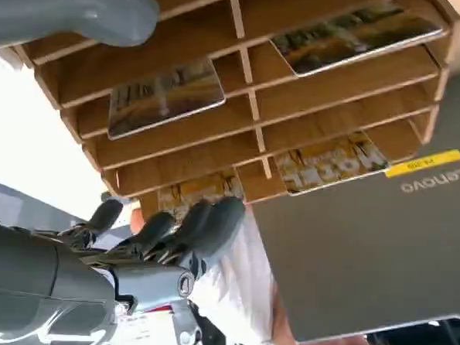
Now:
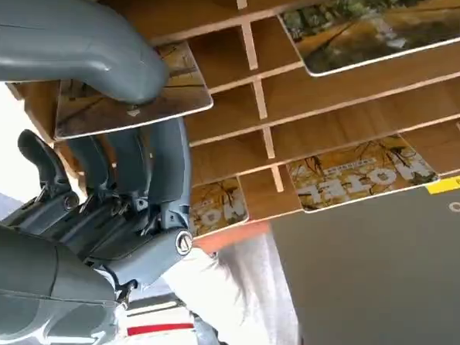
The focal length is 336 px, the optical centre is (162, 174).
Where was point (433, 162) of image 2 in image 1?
[386, 152]
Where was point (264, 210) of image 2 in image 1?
[257, 193]
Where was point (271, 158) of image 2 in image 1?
[262, 152]
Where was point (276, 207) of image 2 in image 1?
[266, 191]
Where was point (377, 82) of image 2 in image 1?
[345, 90]
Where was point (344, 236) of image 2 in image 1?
[318, 215]
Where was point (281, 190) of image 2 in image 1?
[269, 177]
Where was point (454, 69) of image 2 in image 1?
[402, 81]
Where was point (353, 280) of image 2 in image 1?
[326, 252]
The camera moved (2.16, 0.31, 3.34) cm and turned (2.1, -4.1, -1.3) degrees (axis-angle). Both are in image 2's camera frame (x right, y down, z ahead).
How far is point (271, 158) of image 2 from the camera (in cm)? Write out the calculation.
In image 1: (262, 152)
Lens distortion: small
With the camera's turn undone = (262, 152) rotated by (-2.1, 4.1, 1.3) degrees = (289, 167)
Parallax in x = 289 - 271 = 18 px
Pixels from centre = 289 - 162 = 127 px
Depth = (focal length * move right - pixels from centre * move ahead) / parallax = (336 * 2.16 - 127 * 3.34) / 18 = (725.76 - 424.18) / 18 = 301.58 / 18 = 16.8 cm
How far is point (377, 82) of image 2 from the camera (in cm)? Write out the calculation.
In image 1: (345, 90)
Lens distortion: small
With the camera's turn undone = (345, 90) rotated by (-2.1, 4.1, 1.3) degrees = (378, 104)
Parallax in y = 104 - 82 = 22 px
Pixels from centre = 104 - 174 = -70 px
Depth = (focal length * move down - pixels from centre * move ahead) / parallax = (336 * 0.31 - (-70) * 3.34) / 22 = (104.16 - (-233.8)) / 22 = 337.96 / 22 = 15.4 cm
